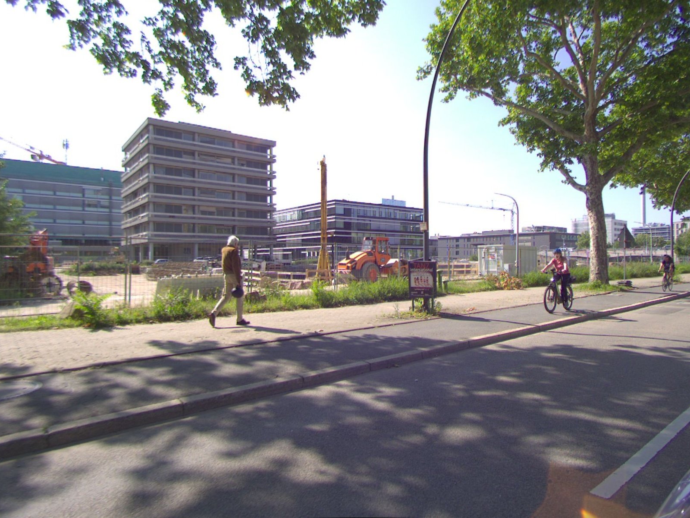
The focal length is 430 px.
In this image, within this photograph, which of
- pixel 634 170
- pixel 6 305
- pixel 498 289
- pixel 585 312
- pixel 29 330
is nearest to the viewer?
pixel 29 330

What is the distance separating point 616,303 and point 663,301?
315 centimetres

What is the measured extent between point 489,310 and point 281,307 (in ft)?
18.7

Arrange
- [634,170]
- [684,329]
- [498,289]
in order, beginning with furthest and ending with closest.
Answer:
[634,170], [498,289], [684,329]

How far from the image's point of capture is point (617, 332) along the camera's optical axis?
8.99m

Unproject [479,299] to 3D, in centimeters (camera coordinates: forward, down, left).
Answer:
(1439, 132, -458)

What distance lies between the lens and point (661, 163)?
116 ft

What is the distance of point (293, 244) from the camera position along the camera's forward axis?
14379mm

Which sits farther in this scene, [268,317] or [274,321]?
[268,317]

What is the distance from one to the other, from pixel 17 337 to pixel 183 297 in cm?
393

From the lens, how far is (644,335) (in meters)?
8.42

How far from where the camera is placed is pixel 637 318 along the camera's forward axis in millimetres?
11091

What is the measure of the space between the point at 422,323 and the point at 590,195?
47.7 ft

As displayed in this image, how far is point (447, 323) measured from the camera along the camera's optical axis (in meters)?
9.43

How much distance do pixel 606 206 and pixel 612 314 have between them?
915 centimetres

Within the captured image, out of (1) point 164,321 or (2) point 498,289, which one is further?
(2) point 498,289

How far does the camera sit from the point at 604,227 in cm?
1911

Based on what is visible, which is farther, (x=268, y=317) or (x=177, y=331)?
(x=268, y=317)

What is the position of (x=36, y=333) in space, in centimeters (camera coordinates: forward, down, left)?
(819, 131, 570)

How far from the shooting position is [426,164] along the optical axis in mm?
11092

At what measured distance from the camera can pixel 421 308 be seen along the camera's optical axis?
36.4 ft

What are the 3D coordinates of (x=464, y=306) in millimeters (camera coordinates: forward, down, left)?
(12317, 1321, -3486)

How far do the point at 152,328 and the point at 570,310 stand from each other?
416 inches
